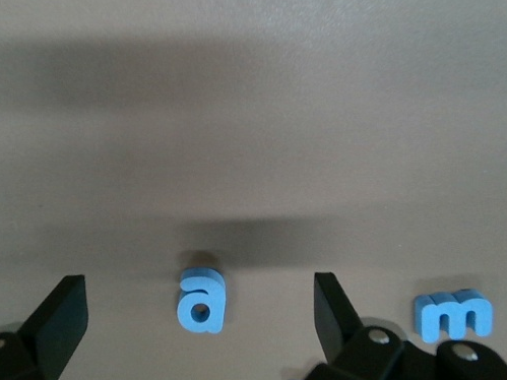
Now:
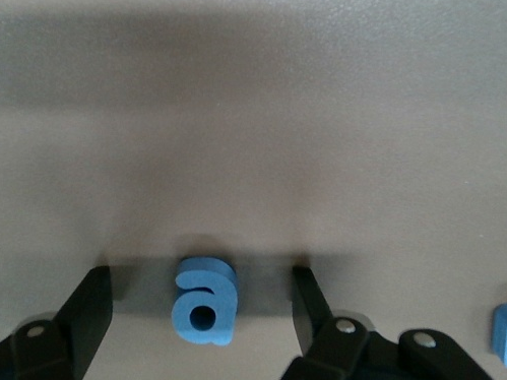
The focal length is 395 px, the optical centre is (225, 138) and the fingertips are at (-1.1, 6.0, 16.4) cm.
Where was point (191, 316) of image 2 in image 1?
[191, 311]
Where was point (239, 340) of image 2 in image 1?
[227, 329]
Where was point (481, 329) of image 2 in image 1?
[405, 315]
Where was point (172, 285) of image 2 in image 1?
[176, 287]
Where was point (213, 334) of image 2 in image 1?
[208, 325]
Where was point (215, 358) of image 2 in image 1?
[210, 343]
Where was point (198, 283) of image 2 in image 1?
[196, 286]
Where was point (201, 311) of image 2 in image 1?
[199, 307]
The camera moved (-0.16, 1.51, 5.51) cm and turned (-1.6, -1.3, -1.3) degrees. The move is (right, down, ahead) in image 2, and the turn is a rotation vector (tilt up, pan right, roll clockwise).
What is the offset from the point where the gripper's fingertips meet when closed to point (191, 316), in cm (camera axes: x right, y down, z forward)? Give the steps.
Match in image 1: (191, 311)
Lens distortion: small
With the camera's turn undone = (191, 311) rotated by (1.6, 1.3, 1.3) degrees = (197, 297)
Disparity in y = 297 - 316 = -19 px
Pixels from centre = 297 - 138 = 159 px
Depth = (focal length * move down - pixels from centre * move ahead) / disparity = (395 * 1.51 - 159 * 5.51) / (-19) = (596.45 - 876.09) / (-19) = -279.64 / (-19) = 14.7 cm
Right of the camera = (x - centre x) * depth / focal length = (191 - 225) * 14.7 / 395 = -1.3 cm
Down from the camera = (y - centre y) * depth / focal length = (316 - 138) * 14.7 / 395 = 6.6 cm
Offset = (right, down, depth) - fingertips = (-1.3, 6.6, 14.7) - (-1.1, 6.0, 16.4) = (-0.2, 0.6, -1.7) cm
Would closing now pinch that exact spot? yes
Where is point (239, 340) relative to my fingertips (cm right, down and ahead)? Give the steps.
Match in image 1: (227, 329)
Lens distortion: small
With the camera's turn undone = (227, 329) rotated by (1.6, 1.3, 1.3) degrees = (232, 316)
Disparity in y = 316 - 340 = -24 px
Pixels from centre = 316 - 138 = 178 px
Depth = (focal length * move down - pixels from centre * move ahead) / disparity = (395 * 1.51 - 178 * 5.51) / (-24) = (596.45 - 980.78) / (-24) = -384.33 / (-24) = 16.0 cm
Right of the camera = (x - centre x) * depth / focal length = (239 - 225) * 16.0 / 395 = 0.6 cm
Down from the camera = (y - centre y) * depth / focal length = (340 - 138) * 16.0 / 395 = 8.2 cm
Offset = (right, down, depth) - fingertips = (0.6, 8.2, 16.0) - (-1.1, 6.0, 16.4) = (1.7, 2.2, -0.4) cm
Would closing now pinch that exact spot? no
